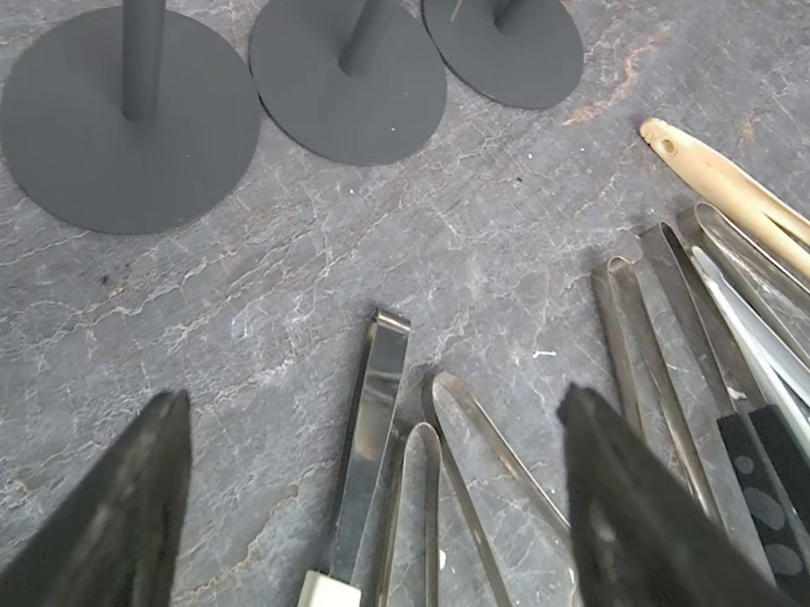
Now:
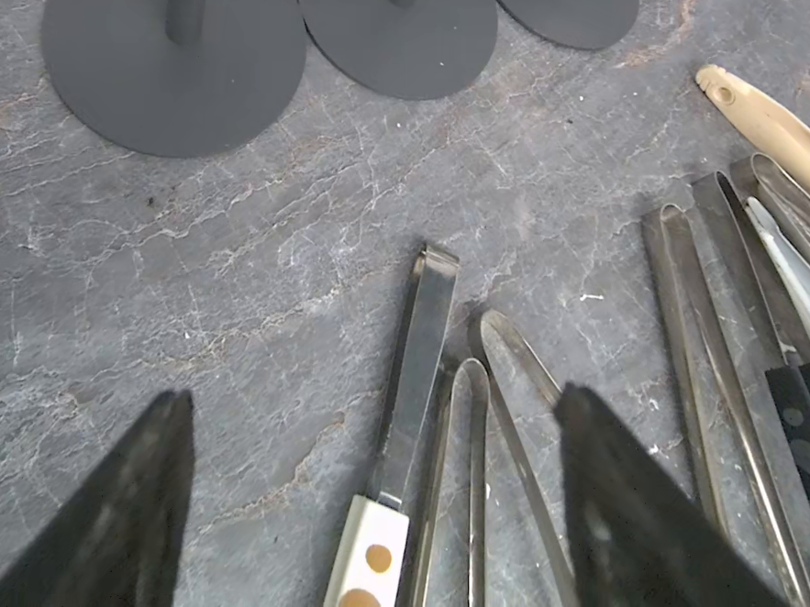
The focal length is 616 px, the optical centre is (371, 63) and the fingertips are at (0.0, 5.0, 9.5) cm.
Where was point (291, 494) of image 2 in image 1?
[243, 574]
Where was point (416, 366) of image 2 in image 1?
[371, 430]
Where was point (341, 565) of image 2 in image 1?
out of view
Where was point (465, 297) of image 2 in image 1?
[418, 360]
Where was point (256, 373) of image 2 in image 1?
[208, 450]
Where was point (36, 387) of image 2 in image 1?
out of view
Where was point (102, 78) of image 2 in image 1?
[57, 158]
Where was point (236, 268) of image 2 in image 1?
[189, 342]
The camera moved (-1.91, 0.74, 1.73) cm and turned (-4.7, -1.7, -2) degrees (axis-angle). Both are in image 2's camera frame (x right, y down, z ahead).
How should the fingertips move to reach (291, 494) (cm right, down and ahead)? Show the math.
Same point in image 1: (243, 574)
Lens distortion: small
With the camera's turn undone = (243, 574) rotated by (4.7, 1.7, 2) degrees = (253, 487)
Shift in x = 253 - 291 = -38 px
Pixels from centre = 253 - 371 = -118 px
Depth = (focal length × move right - pixels from centre × move ahead) / shift = (616 × (-1.91) - (-118) × 1.73) / (-38) = (-1176.56 - (-204.14)) / (-38) = -972.42 / (-38) = 25.6 cm
Right of the camera ≈ -3.4 cm
Down from the camera ≈ 16.8 cm
Offset = (right, down, depth) - fingertips = (-3.4, 16.8, 25.6) - (0.0, 5.0, 9.5) = (-3.4, 11.8, 16.1) cm
Between the fingers? no
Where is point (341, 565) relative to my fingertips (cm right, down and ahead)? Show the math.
Same point in image 1: out of view, so can't triangulate
Estimated depth ≈ 24.8 cm
Right of the camera ≈ -1.2 cm
Down from the camera ≈ 18.9 cm
Offset = (right, down, depth) - fingertips = (-1.2, 18.9, 24.8) - (0.0, 5.0, 9.5) = (-1.2, 13.9, 15.3) cm
Between the fingers? no
